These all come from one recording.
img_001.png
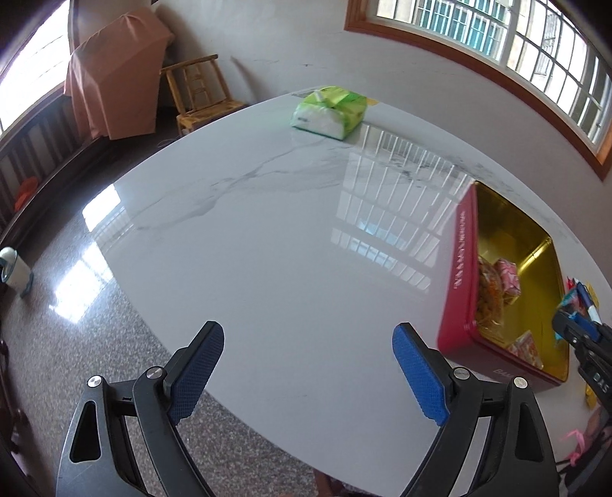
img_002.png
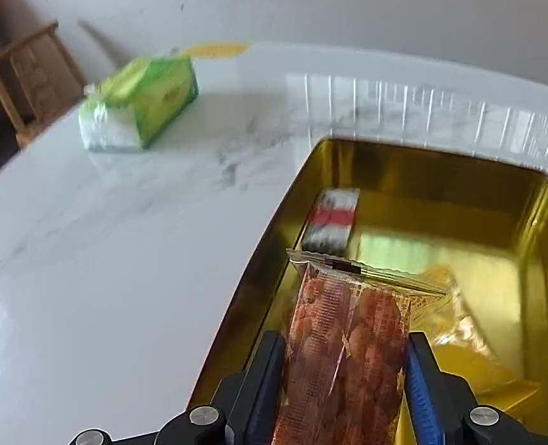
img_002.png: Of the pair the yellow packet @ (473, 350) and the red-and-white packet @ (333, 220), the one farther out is the red-and-white packet.
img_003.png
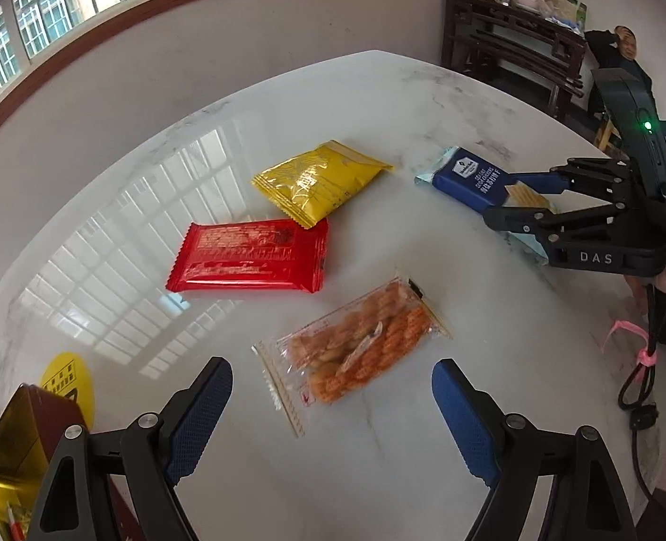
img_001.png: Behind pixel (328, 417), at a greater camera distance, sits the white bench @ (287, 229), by 9 centimetres.
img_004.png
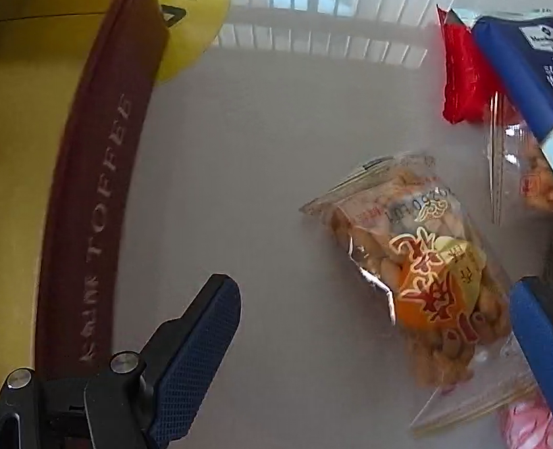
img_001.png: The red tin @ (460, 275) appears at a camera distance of 19 centimetres.
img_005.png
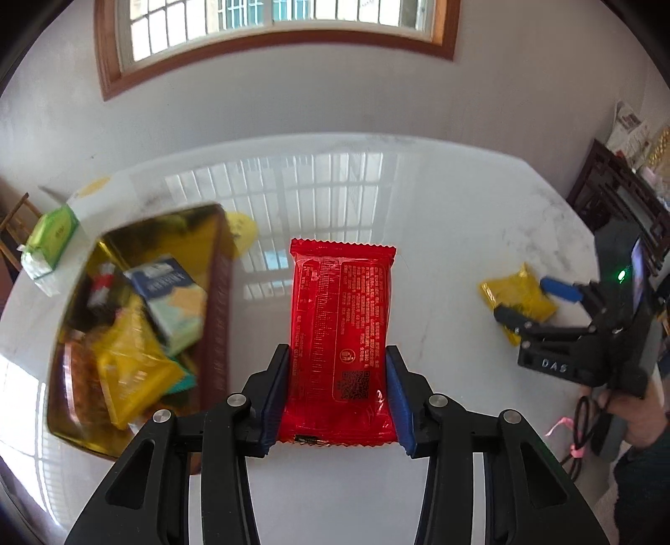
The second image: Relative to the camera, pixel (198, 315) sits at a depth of 24 centimetres.
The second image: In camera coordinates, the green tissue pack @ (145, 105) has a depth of 39 centimetres.
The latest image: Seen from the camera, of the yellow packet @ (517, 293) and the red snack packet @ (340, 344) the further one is the yellow packet.
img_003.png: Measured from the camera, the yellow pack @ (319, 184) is 21 centimetres away.
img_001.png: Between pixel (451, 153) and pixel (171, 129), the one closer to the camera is pixel (451, 153).
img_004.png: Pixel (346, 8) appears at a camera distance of 17 centimetres.
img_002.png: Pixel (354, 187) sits 29 centimetres from the camera.
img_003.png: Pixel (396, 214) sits 21 centimetres from the camera.
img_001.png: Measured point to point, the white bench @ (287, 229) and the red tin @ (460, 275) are 18 centimetres apart.
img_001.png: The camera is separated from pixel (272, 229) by 23 centimetres.
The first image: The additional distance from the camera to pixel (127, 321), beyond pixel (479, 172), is 36 centimetres.
